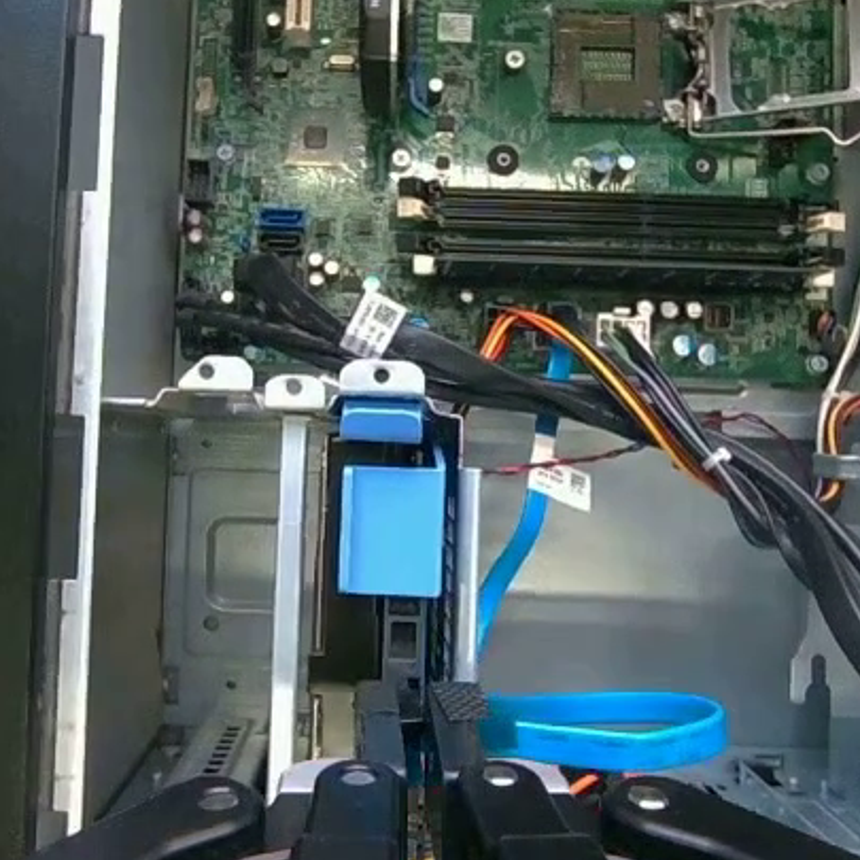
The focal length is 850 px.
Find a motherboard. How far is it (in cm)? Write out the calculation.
Location: (442, 66)
Endpoints: (192, 104), (788, 130)
Span in pixels = sqrt((788 - 192)^2 + (130 - 104)^2) = 597 px
Real span: about 22.1 cm
Depth = focal length * real span / span in pixels = 850 * 22.1 / 597 = 31.5 cm
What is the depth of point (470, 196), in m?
0.309
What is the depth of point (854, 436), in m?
0.287
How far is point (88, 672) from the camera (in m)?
0.164
